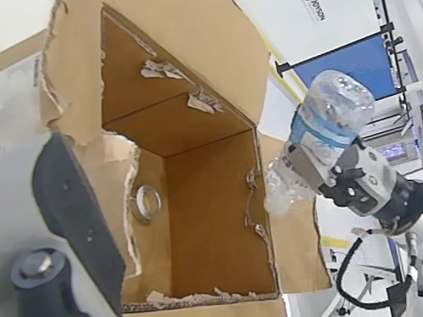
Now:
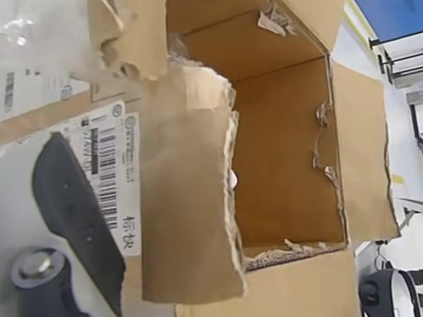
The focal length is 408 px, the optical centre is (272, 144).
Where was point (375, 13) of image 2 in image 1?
hidden
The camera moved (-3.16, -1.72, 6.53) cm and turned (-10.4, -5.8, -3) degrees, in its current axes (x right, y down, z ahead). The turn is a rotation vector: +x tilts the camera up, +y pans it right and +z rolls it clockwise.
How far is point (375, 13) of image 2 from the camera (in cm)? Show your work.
Same point in image 1: hidden, so can't triangulate
Estimated depth ≈ 408.2 cm
